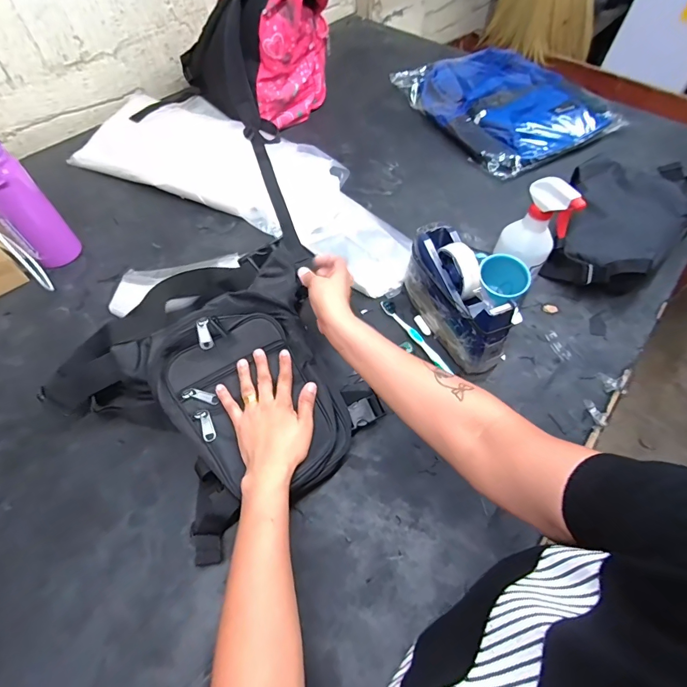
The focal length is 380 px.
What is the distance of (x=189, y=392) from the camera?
0.47 meters

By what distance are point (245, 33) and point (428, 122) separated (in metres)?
0.44

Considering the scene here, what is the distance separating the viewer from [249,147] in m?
0.76

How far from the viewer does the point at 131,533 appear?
0.45 meters

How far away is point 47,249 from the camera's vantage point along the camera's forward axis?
0.64 m

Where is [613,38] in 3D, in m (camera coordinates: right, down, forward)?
(1.098, -1.239, 1.498)

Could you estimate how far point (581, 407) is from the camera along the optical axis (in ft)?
1.72

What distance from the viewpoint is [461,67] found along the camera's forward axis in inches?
36.80

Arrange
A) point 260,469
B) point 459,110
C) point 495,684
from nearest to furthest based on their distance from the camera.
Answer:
point 495,684
point 260,469
point 459,110

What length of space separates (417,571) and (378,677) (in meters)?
0.10

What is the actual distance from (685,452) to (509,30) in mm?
1757

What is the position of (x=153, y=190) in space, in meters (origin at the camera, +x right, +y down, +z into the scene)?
(-0.389, -0.315, 0.776)

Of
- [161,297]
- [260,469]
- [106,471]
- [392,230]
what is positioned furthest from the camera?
[392,230]

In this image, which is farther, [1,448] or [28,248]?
[28,248]

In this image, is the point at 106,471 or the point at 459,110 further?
the point at 459,110

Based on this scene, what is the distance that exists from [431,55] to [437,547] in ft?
4.15

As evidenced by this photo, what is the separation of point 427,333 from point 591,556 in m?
0.39

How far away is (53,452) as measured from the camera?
0.51 m

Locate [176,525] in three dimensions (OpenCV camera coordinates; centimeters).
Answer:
(-19.9, 21.6, 45.7)

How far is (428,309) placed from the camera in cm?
58.5

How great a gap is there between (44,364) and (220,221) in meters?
0.38

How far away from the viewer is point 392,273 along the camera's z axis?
645 mm

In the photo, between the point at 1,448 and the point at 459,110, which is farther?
the point at 459,110
